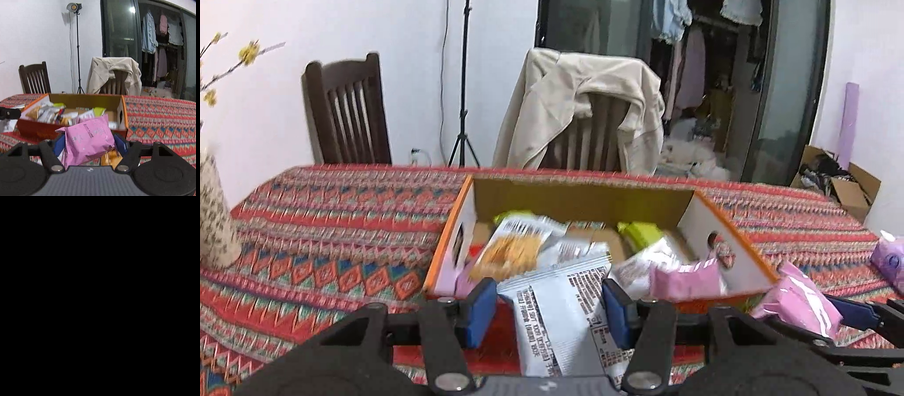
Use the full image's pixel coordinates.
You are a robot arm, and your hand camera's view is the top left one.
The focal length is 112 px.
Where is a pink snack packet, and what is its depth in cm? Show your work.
Position in the image: (89, 137)
Edges: (64, 148), (112, 133)
Span in pixels = √((112 − 64)² + (148 − 133)²) = 50 px
Real span ≈ 5.7 cm
Distance from the camera = focal length × real span / span in pixels = 112 × 5.7 / 50 = 12.8 cm
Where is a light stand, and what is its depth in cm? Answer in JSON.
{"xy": [77, 49], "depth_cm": 160.6}
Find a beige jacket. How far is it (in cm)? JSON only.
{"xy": [119, 64], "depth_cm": 103.6}
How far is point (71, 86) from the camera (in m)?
1.828
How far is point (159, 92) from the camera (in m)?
2.726
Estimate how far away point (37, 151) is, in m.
0.080
